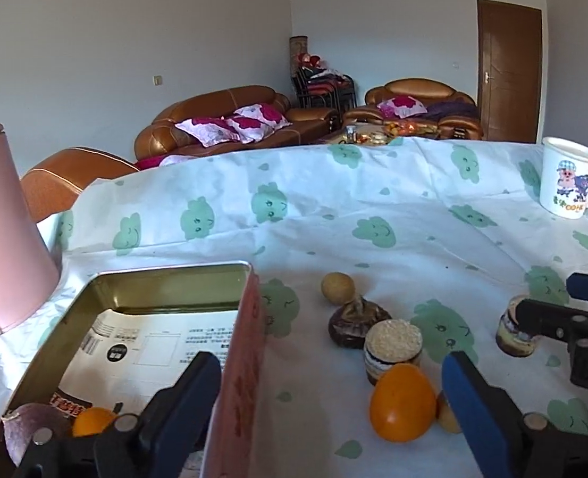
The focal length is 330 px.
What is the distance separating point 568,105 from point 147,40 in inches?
171.34

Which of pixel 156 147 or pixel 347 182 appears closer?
pixel 347 182

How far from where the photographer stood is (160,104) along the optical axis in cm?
261.8

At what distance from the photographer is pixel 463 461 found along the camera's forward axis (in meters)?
0.119

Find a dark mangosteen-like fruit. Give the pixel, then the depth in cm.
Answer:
(359, 325), 19.6 cm

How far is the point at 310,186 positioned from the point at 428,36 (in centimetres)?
430.5

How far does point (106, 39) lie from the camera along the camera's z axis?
6.341ft

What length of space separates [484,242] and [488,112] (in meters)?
4.337

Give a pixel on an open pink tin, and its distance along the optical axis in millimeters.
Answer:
[244, 384], 161 millimeters

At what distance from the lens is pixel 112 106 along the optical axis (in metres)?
2.193

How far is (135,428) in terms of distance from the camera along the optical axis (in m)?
0.066

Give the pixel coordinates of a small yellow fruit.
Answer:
(446, 418)

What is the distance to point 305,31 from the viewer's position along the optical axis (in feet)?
13.341

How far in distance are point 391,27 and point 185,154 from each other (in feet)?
10.798

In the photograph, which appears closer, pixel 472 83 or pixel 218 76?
pixel 218 76

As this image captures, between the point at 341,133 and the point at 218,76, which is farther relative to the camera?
the point at 218,76

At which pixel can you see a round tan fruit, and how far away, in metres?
[338, 287], 0.237 metres

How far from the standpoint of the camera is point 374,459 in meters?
0.133

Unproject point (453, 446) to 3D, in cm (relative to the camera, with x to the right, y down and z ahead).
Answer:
(8.1, 10.7, 12.9)

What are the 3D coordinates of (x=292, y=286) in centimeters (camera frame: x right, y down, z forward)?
(-0.1, 3.9, 26.8)

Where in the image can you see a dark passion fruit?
(31,426)

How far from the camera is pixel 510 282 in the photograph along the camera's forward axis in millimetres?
233
